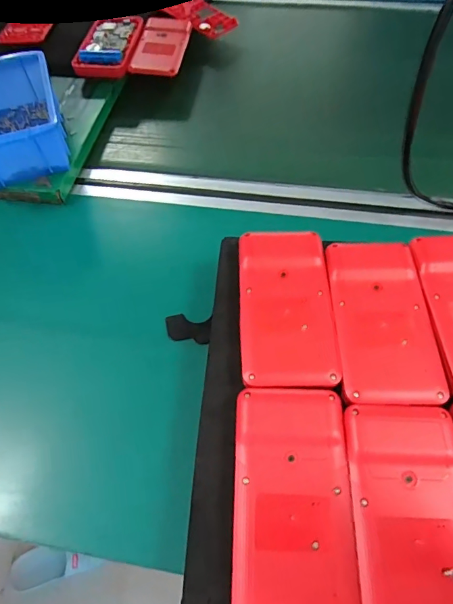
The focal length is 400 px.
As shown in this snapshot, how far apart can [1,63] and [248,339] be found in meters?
0.413

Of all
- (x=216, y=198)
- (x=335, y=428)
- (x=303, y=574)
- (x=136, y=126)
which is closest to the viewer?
(x=303, y=574)

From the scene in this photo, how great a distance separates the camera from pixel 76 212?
41.7cm

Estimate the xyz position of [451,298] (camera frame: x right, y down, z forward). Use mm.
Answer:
(153, -2, 273)

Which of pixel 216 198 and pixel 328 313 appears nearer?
pixel 328 313

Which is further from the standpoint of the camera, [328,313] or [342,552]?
[328,313]

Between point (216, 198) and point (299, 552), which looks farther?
point (216, 198)

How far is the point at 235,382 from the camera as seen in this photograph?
0.860 ft

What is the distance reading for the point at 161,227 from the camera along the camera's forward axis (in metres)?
0.401

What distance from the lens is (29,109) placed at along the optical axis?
1.505 feet

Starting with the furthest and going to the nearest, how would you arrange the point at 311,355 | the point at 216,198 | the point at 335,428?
the point at 216,198 → the point at 311,355 → the point at 335,428

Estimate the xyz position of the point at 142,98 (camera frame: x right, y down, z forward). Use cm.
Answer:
(-10.6, -25.6, 50.6)

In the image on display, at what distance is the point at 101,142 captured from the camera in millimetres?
463

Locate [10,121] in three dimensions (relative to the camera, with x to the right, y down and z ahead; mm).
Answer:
(-240, -201, 448)

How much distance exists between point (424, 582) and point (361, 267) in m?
0.185

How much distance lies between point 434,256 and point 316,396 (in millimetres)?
140

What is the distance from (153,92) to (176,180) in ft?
0.538

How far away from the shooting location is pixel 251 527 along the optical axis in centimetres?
20.9

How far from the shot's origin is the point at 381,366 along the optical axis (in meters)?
0.249

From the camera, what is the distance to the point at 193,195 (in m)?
0.414

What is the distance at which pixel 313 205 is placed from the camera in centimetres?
39.9

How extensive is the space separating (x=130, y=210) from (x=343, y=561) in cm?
34.5

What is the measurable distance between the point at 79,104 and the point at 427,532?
0.521m
